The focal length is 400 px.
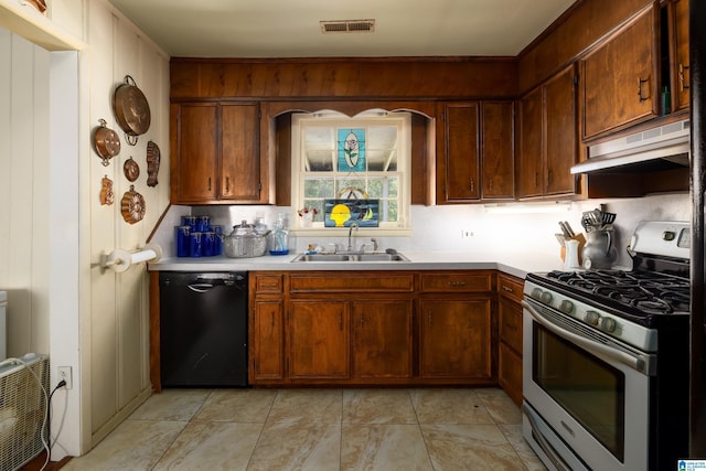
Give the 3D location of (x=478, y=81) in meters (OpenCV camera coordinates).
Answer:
(0.98, -1.21, 3.09)

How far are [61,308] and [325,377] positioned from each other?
1.65 m

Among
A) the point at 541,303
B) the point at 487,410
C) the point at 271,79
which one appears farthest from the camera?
the point at 271,79

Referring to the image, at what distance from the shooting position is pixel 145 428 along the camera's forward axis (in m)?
2.34

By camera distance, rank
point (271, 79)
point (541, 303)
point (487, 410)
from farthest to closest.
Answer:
point (271, 79)
point (487, 410)
point (541, 303)

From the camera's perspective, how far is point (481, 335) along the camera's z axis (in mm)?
2816

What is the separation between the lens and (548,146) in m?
2.62

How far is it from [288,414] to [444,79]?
8.76 ft

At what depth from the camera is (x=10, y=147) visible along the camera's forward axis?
2219 mm

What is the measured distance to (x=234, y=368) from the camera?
2795mm

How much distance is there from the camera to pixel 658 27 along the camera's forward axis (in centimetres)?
173

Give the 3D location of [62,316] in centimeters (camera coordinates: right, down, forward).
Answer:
(-152, 42, 207)

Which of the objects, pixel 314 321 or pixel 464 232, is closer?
pixel 314 321

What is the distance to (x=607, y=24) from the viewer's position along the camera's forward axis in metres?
2.06

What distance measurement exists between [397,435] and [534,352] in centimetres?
90

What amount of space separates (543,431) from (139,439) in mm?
2166

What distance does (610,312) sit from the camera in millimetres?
1454

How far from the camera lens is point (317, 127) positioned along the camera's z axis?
3.52 m

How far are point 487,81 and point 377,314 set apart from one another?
199 centimetres

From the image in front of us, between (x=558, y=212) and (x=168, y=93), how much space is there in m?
3.10

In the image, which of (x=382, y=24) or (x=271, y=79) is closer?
(x=382, y=24)

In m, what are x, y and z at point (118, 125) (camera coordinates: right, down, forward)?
(-1.44, -0.68, 2.43)
